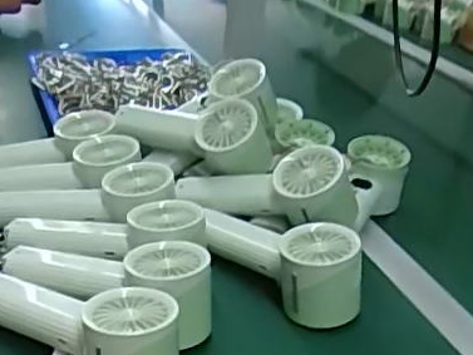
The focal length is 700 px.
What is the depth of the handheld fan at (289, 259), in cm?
58.5
